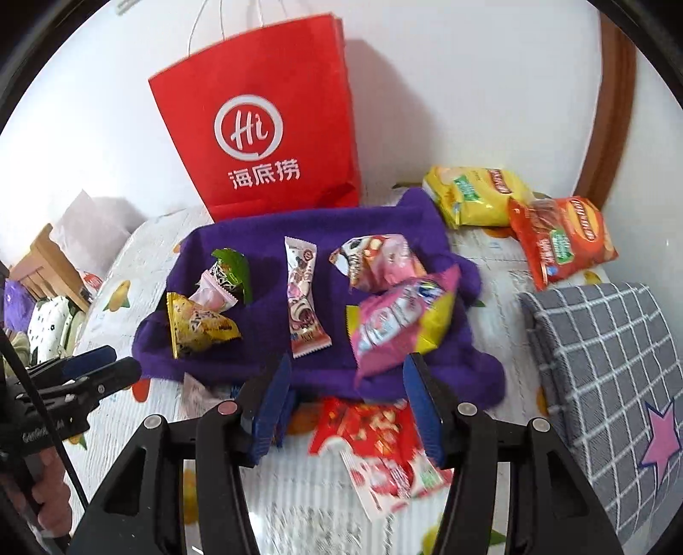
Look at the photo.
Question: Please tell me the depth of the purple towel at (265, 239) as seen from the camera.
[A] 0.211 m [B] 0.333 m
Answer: B

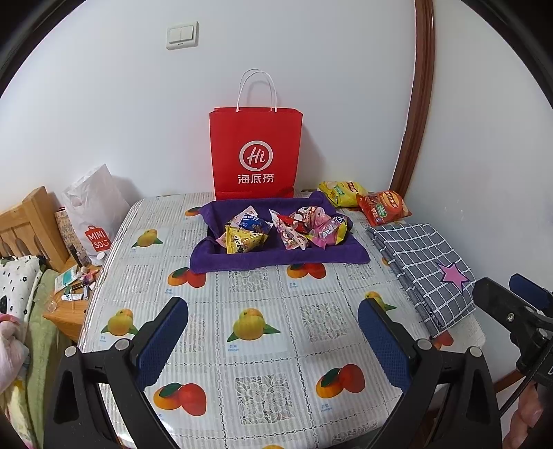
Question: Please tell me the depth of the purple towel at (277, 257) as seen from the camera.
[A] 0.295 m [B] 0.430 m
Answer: B

